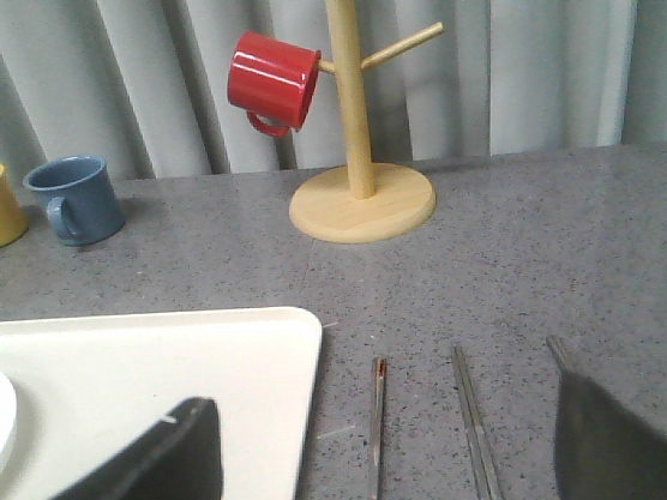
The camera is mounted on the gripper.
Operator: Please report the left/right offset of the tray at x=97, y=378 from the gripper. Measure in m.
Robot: Left by 0.21 metres.
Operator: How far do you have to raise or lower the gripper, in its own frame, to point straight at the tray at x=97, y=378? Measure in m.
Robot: Down by 0.15 metres.
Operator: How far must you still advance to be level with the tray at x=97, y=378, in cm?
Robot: 27 centimetres.
